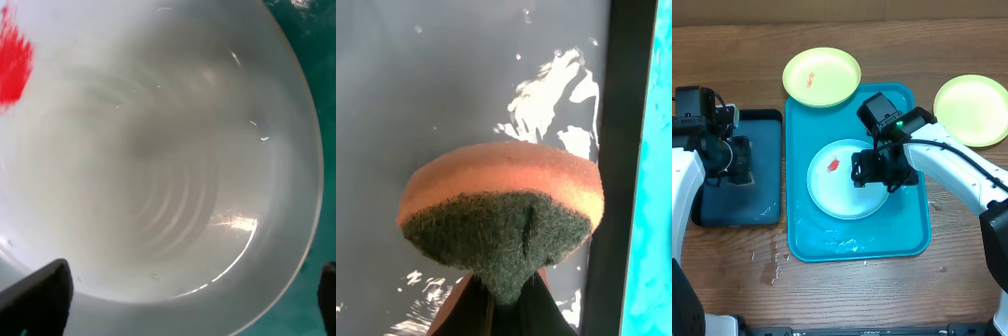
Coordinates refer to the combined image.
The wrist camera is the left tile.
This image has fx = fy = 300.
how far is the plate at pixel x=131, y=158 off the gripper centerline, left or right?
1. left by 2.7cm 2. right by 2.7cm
1.
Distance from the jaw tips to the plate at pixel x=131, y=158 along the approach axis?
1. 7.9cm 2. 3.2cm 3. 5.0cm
3.
